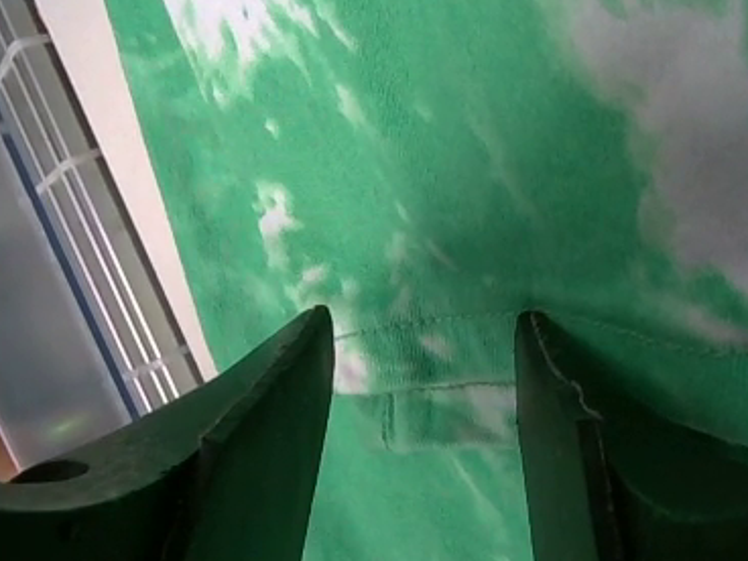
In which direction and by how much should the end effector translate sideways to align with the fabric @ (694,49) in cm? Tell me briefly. 3.3 centimeters to the right or so.
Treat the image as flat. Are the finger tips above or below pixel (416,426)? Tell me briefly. The finger tips appear above pixel (416,426) in the image.
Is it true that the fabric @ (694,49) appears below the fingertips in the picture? No.
